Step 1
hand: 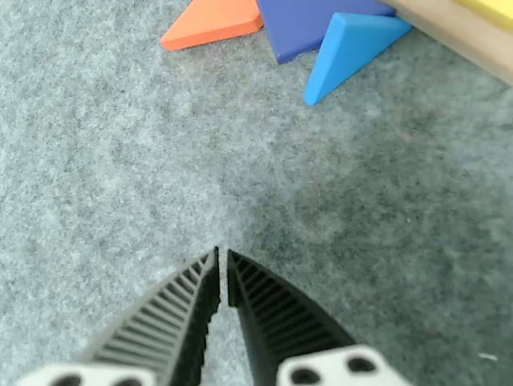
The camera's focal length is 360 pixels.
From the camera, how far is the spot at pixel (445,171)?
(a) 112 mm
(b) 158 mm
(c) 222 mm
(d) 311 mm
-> (a) 112 mm
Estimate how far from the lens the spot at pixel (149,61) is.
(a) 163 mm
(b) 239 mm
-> (a) 163 mm
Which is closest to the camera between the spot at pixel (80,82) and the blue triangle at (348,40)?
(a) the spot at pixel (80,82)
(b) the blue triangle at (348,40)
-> (b) the blue triangle at (348,40)
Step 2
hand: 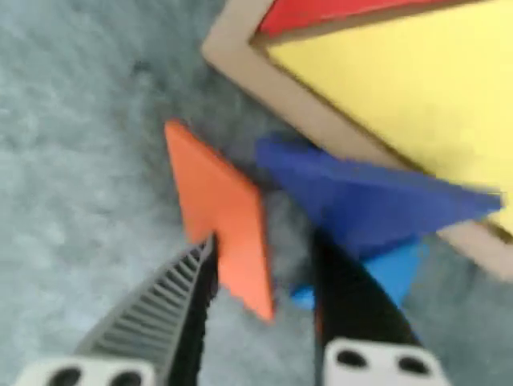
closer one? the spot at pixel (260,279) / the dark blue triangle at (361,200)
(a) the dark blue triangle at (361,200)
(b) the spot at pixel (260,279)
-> (a) the dark blue triangle at (361,200)
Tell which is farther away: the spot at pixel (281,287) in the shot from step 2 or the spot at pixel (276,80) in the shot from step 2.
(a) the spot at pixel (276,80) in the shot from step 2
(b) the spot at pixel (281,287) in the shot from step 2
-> (b) the spot at pixel (281,287) in the shot from step 2
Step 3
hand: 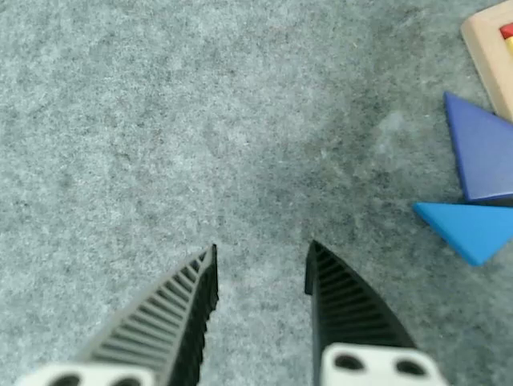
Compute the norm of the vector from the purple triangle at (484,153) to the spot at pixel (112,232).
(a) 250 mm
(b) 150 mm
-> (b) 150 mm
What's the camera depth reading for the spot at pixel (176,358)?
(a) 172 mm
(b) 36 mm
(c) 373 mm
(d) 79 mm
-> (d) 79 mm
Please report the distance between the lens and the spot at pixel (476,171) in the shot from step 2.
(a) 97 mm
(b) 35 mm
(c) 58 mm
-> (a) 97 mm
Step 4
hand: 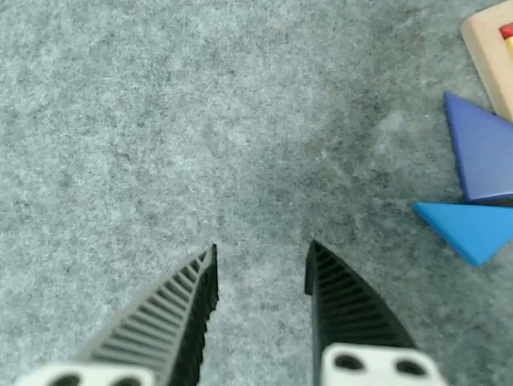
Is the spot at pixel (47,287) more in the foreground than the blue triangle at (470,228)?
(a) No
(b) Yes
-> (a) No
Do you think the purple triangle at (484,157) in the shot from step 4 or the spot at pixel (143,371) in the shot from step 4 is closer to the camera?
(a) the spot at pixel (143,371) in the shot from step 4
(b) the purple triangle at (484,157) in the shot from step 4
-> (a) the spot at pixel (143,371) in the shot from step 4
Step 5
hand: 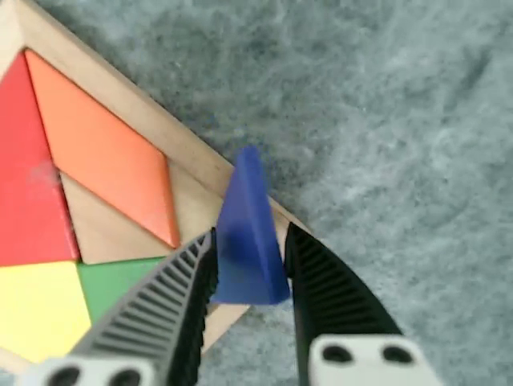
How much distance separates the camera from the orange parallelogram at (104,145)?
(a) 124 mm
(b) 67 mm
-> (a) 124 mm
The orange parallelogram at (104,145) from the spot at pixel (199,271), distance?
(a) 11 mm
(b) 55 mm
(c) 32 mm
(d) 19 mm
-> (b) 55 mm
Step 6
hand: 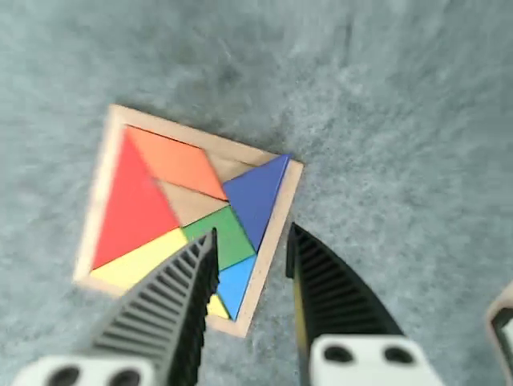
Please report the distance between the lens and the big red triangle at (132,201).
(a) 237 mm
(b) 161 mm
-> (a) 237 mm
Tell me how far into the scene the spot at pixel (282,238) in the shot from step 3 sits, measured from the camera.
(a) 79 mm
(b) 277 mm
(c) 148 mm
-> (c) 148 mm
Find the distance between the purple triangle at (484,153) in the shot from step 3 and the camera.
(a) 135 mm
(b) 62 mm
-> (a) 135 mm
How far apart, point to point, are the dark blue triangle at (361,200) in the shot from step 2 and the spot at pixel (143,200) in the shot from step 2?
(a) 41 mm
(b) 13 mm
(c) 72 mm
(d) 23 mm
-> (c) 72 mm
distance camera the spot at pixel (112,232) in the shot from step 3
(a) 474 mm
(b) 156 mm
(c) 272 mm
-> (b) 156 mm
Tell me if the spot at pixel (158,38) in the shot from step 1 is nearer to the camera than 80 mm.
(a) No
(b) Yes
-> (a) No
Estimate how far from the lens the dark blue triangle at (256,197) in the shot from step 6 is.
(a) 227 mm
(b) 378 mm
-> (a) 227 mm
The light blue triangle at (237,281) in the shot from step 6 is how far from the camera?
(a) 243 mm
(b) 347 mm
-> (a) 243 mm
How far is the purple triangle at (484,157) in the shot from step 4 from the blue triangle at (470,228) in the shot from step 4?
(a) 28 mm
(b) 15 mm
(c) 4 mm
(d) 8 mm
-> (a) 28 mm
